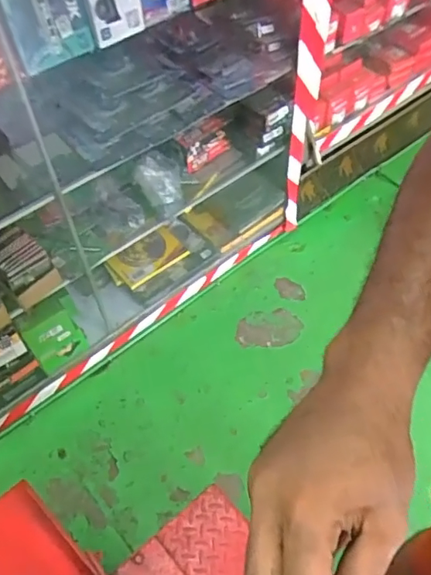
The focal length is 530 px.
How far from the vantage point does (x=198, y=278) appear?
4.964 feet

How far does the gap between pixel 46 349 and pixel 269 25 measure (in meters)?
0.928

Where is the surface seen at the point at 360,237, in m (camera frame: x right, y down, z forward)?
(0.457, -0.157, 1.655)

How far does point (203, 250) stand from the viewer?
1532mm

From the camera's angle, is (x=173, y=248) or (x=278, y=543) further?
(x=173, y=248)

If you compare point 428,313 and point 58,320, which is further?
point 58,320

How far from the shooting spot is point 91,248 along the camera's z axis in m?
1.228

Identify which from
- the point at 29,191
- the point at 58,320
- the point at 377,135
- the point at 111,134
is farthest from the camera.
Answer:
the point at 377,135

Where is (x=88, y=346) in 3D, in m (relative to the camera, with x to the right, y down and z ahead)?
(-0.325, 0.152, 1.357)

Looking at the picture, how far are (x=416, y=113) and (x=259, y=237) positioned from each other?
72.1cm

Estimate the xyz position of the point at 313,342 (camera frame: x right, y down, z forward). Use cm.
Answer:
(26.9, 15.2, 143.6)

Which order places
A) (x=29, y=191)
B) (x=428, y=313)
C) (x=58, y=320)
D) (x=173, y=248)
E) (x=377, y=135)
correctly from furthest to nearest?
(x=377, y=135) > (x=173, y=248) > (x=29, y=191) > (x=58, y=320) > (x=428, y=313)

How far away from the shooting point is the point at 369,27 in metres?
1.344

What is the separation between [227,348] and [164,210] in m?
0.420

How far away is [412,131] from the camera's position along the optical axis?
184.7 centimetres

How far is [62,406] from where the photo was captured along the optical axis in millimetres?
1348

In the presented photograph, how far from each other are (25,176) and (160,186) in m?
0.342

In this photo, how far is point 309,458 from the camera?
0.256 metres

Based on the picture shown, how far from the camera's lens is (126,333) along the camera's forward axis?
4.656 ft

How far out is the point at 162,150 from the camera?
125.8cm

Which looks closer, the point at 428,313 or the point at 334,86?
the point at 428,313

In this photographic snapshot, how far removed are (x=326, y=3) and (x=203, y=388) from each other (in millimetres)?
943

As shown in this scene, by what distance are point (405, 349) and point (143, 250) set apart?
1244mm
